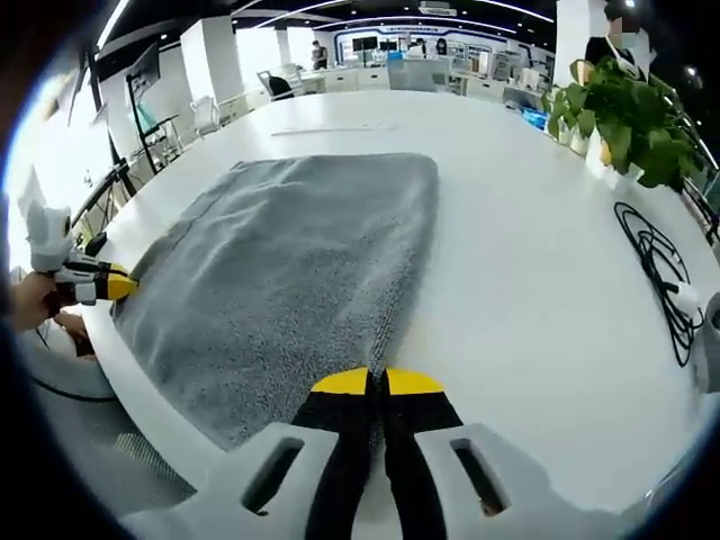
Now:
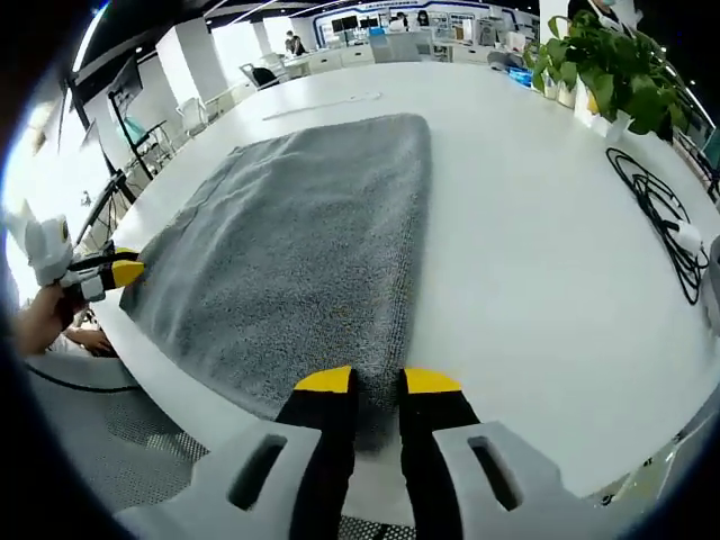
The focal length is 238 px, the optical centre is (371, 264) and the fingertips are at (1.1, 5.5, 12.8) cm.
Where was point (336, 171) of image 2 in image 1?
[338, 210]
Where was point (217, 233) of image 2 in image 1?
[207, 258]
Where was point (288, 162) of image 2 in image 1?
[287, 192]
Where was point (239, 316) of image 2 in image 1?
[220, 357]
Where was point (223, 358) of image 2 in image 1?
[202, 396]
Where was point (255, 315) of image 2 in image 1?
[237, 360]
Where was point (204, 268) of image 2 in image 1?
[190, 294]
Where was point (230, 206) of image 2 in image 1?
[223, 230]
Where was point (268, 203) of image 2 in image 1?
[262, 235]
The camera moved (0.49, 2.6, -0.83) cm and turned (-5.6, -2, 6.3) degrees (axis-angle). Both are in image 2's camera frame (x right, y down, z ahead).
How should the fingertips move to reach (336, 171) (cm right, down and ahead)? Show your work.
Match in image 1: (338, 210)
Lens distortion: too large to triangulate
Depth by eye ≈ 24.3 cm
Right of the camera ≈ -3.7 cm
Down from the camera ≈ -10.0 cm
From the fingertips = (right, down, depth) - fingertips = (-3.7, -10.0, 24.3) - (1.1, 5.5, 12.8) = (-4.8, -15.5, 11.5) cm
If I closed now, would that point be between the fingertips? no
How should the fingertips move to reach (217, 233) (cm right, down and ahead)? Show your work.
Match in image 1: (207, 258)
Lens distortion: too large to triangulate
Depth by eye ≈ 21.8 cm
Right of the camera ≈ -16.6 cm
Down from the camera ≈ -3.3 cm
From the fingertips = (right, down, depth) - fingertips = (-16.6, -3.3, 21.8) - (1.1, 5.5, 12.8) = (-17.7, -8.8, 9.0) cm
If I closed now, would that point be between the fingertips? no
